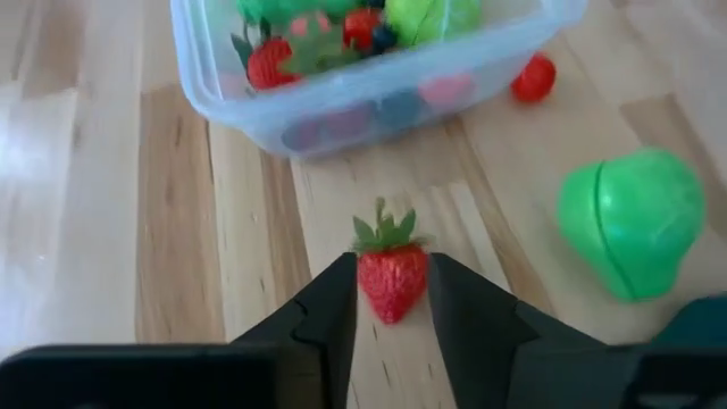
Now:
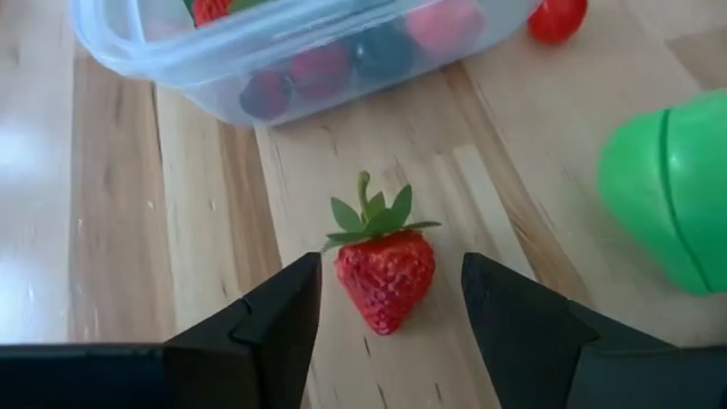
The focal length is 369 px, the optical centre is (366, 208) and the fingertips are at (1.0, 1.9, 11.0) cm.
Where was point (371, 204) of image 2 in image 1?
[384, 223]
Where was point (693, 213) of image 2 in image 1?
[618, 238]
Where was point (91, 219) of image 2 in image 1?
[155, 226]
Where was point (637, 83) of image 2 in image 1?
[594, 137]
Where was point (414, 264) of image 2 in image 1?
[414, 269]
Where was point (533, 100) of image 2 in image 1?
[513, 147]
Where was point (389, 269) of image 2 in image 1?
[396, 272]
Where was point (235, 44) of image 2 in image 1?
[290, 103]
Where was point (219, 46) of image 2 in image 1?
[278, 103]
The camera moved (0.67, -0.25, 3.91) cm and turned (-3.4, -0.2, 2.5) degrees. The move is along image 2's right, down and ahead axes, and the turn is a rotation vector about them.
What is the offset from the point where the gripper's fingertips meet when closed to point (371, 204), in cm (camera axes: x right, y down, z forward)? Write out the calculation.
In image 1: (384, 223)
Lens distortion: small
Corrected for the turn = (384, 223) rotated by (3.4, 0.2, -2.5) degrees = (385, 200)
Disparity in x = 385 - 371 = 14 px
Pixels from centre = 385 - 366 = 19 px
Depth = (focal length * move right - pixels from centre * move ahead) / disparity = (369 * 0.67 - 19 * 3.91) / 14 = (247.23 - 74.29) / 14 = 172.94 / 14 = 12.4 cm
Right of the camera = (x - centre x) * depth / focal length = (371 - 366) * 12.4 / 369 = 0.2 cm
Down from the camera = (y - centre y) * depth / focal length = (204 - 208) * 12.4 / 369 = -0.1 cm
Offset = (right, down, depth) - fingertips = (0.2, -0.1, 12.4) - (1.0, 1.9, 11.0) = (-0.8, -2.0, 1.4) cm
If I closed now, would that point be between the fingertips? no
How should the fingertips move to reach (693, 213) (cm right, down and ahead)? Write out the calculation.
In image 1: (618, 238)
Lens distortion: small
Corrected for the turn = (618, 238) rotated by (3.4, 0.2, -2.5) degrees = (620, 205)
Disparity in x = 620 - 693 = -73 px
Pixels from centre = 620 - 366 = 254 px
Depth = (focal length * move right - pixels from centre * move ahead) / disparity = (369 * 0.67 - 254 * 3.91) / (-73) = (247.23 - 993.14) / (-73) = -745.91 / (-73) = 10.2 cm
Right of the camera: about 9.2 cm
Down from the camera: about 0.1 cm
Offset = (right, down, depth) - fingertips = (9.2, 0.1, 10.2) - (1.0, 1.9, 11.0) = (8.2, -1.8, -0.8) cm
If I closed now, would that point be between the fingertips? no
